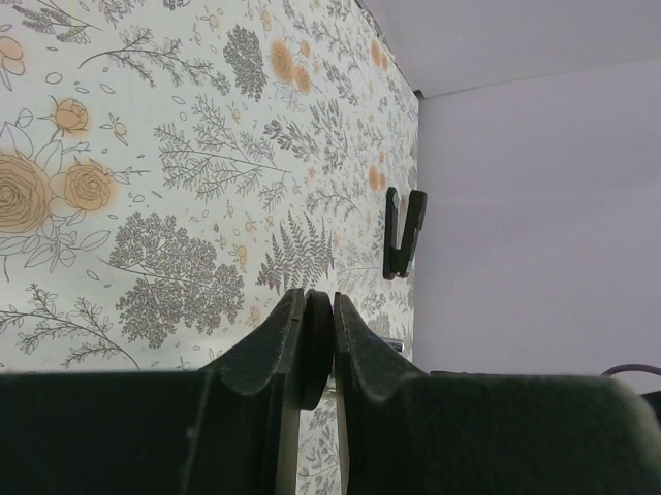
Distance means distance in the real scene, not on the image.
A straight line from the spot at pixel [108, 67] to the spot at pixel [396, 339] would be 59.3 centimeters long.
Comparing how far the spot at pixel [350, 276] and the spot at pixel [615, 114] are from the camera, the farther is the spot at pixel [615, 114].
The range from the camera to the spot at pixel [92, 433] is 3.1 centimeters.
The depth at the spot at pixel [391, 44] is 71.9 centimeters.
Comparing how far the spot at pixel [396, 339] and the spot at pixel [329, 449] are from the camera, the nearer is the spot at pixel [329, 449].
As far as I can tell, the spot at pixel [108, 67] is 24.2 centimeters from the camera.
